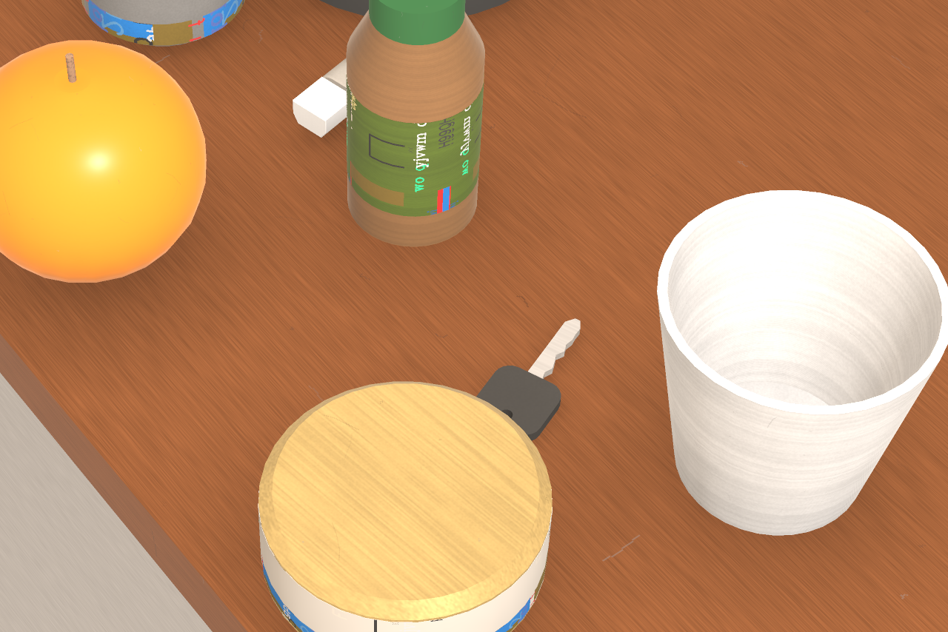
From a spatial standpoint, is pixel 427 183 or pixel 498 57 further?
pixel 498 57

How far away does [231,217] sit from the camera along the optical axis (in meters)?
0.788

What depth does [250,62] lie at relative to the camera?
2.744 ft

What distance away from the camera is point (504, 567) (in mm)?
659

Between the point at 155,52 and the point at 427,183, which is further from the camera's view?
the point at 155,52

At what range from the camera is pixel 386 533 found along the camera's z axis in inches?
26.18

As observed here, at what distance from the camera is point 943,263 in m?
0.786

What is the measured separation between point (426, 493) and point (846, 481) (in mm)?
124

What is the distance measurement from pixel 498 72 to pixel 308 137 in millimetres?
75

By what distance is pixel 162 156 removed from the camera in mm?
726

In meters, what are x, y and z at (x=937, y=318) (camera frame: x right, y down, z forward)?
(0.133, 0.001, 0.674)

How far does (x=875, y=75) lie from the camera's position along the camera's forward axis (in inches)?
33.23

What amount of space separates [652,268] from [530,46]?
112mm

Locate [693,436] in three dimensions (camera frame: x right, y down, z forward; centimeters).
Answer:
(6.4, 3.5, 68.8)

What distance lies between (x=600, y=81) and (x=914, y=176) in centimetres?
11.6

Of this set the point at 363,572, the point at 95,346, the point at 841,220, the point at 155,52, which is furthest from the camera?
the point at 155,52

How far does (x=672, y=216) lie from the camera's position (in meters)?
0.796
